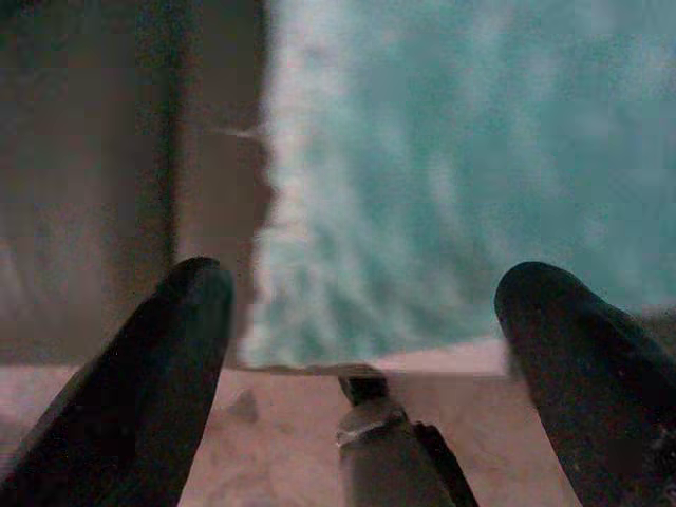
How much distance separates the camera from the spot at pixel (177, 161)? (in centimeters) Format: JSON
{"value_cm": 21.4}
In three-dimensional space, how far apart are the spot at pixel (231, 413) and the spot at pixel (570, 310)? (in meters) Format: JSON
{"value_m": 0.718}
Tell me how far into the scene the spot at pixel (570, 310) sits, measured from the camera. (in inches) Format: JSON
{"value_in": 3.1}
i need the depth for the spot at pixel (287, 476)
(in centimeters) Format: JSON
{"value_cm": 71.9}
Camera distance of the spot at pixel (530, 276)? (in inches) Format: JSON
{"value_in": 3.6}
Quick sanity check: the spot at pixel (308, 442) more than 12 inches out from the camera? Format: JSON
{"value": true}
